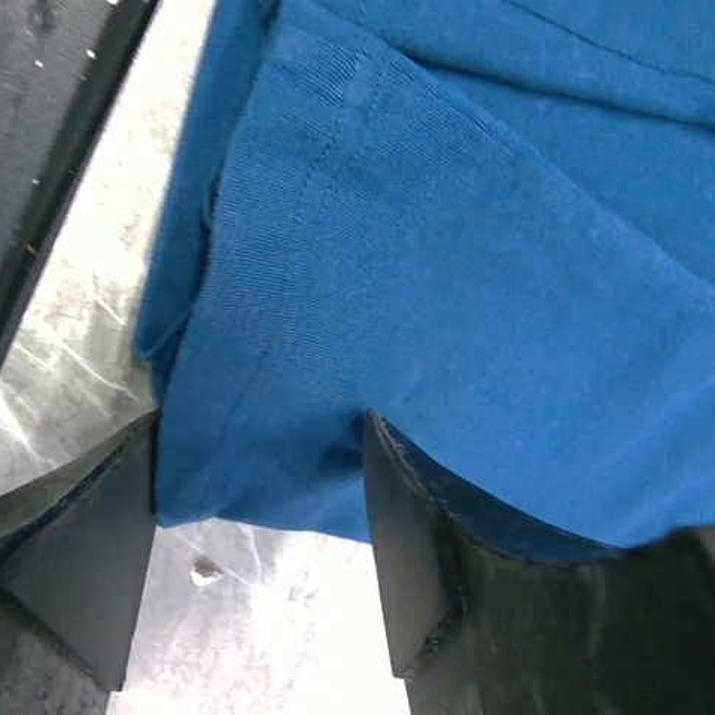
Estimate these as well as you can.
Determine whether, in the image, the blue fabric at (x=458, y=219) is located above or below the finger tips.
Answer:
Above
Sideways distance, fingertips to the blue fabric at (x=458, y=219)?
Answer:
Right 4.8 centimeters
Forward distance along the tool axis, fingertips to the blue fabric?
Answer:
3.7 centimeters
